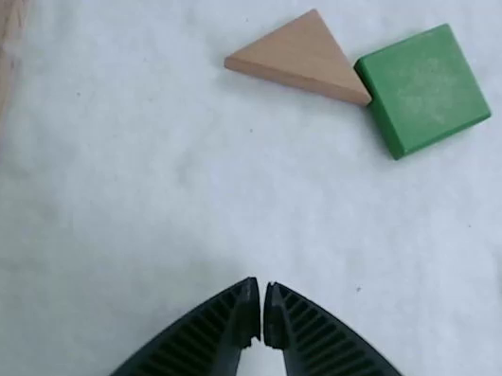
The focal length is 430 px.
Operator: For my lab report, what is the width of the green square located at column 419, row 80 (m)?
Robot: 0.035
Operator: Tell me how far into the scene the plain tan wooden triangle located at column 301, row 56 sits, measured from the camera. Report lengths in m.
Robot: 0.135
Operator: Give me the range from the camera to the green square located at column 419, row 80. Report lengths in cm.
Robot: 14.0
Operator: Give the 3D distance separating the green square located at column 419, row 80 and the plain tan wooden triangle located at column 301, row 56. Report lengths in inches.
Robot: 1.5
